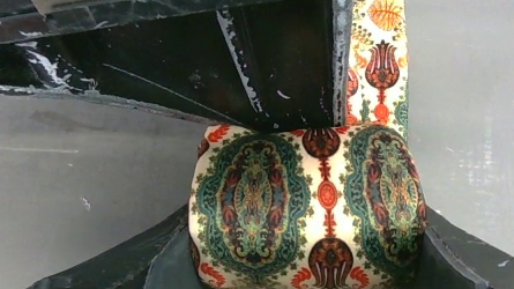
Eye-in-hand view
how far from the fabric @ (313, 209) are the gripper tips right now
It measures 1.5 inches.
